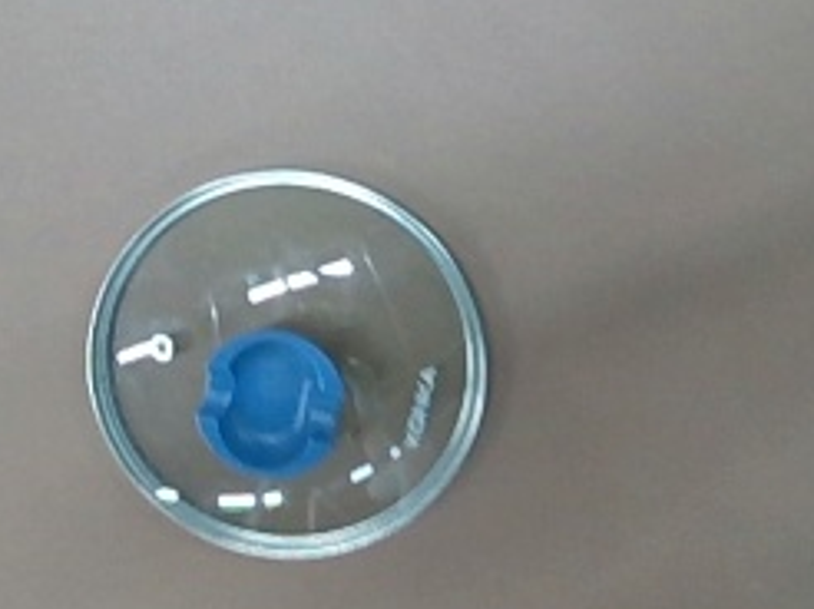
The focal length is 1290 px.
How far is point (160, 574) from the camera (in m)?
0.581
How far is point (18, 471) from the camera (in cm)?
57.6
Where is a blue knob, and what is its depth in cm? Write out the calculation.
Pixel: (272, 388)
Edges: (255, 475), (289, 333)
Span in the image = √((289 - 255)² + (475 - 333)²) = 146 px
Actual span ≈ 5.9 cm
Depth = focal length · actual span / span in the image = 1290 · 5.9 / 146 = 52.1 cm
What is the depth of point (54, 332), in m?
0.562
